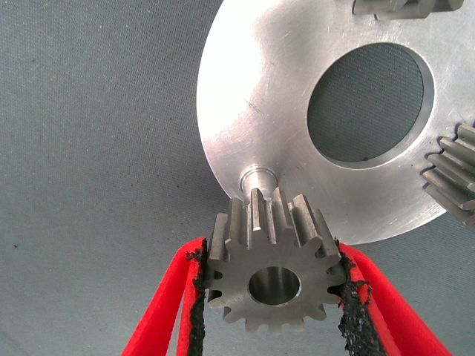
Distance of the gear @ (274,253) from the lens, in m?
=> Around 0.078 metres.
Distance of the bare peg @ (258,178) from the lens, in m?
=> Around 0.124 metres.
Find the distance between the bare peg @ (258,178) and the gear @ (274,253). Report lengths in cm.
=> Just about 5.0 centimetres.
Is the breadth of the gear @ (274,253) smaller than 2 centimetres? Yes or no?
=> No.
